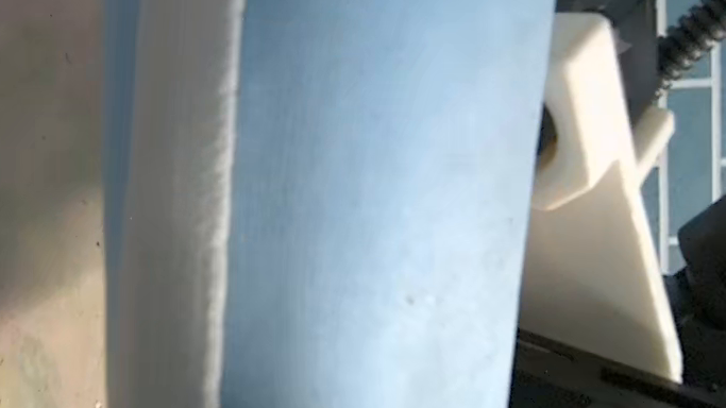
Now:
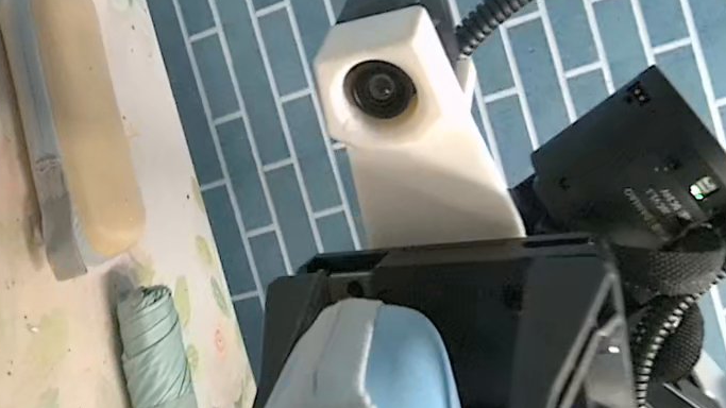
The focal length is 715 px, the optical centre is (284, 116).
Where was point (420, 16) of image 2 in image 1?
moved
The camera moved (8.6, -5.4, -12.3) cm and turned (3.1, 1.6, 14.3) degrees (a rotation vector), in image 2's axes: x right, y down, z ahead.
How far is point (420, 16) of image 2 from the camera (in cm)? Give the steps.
Match in image 1: it moved, so can't triangulate
Depth ~ 18.1 cm
